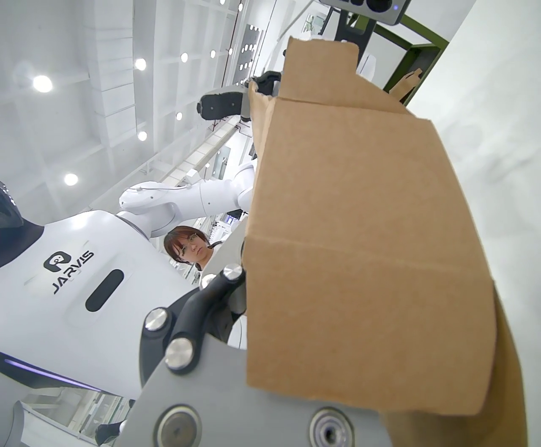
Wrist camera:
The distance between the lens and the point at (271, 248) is 6 centimetres.
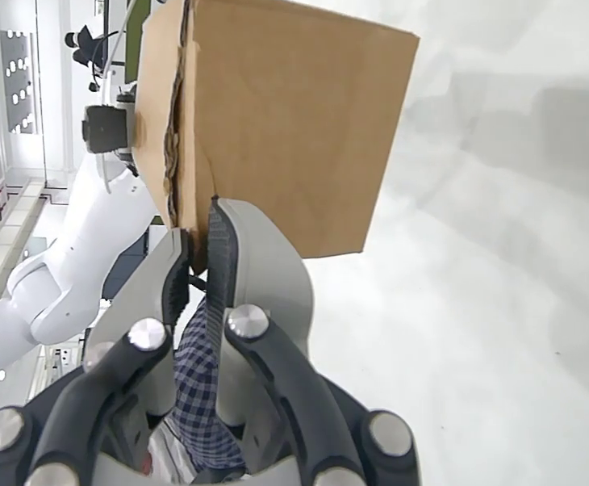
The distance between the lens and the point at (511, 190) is 20 centimetres.
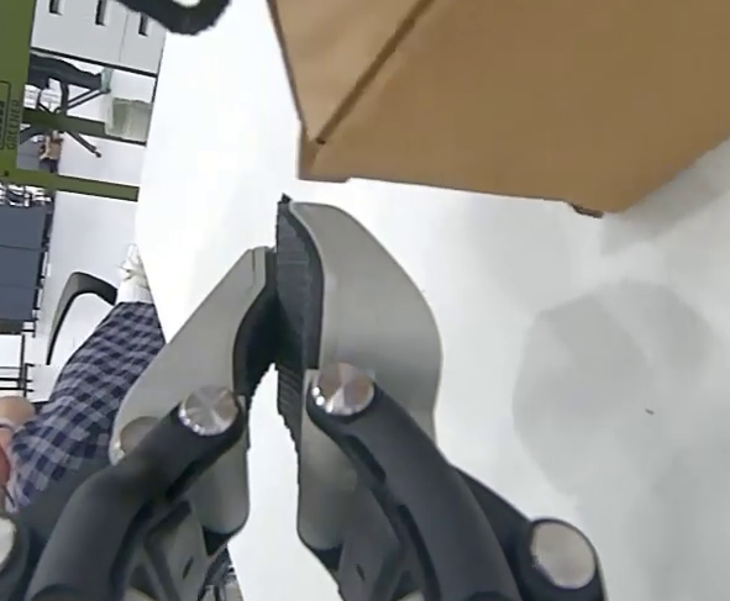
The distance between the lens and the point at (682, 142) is 12 centimetres.
